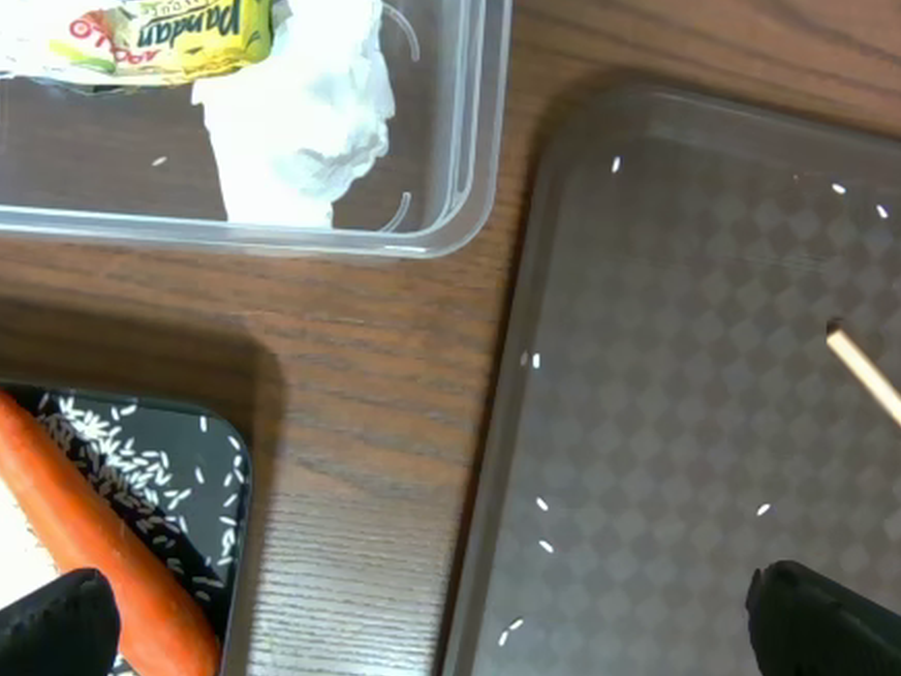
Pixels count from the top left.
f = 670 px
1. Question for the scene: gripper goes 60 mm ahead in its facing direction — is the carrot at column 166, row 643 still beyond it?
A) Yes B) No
A
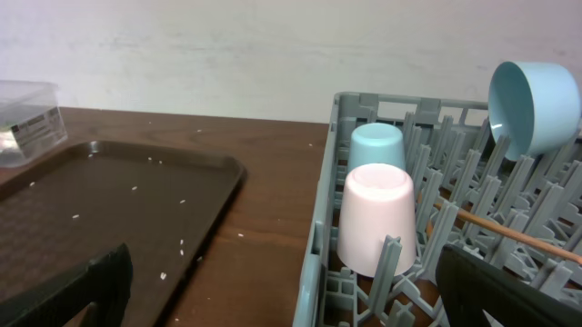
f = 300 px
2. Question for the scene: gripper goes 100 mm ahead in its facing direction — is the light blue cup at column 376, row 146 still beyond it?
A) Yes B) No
A
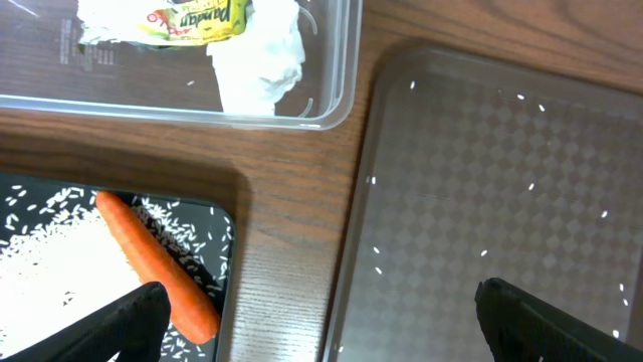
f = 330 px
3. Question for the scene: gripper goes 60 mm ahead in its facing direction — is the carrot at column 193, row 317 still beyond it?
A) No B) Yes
B
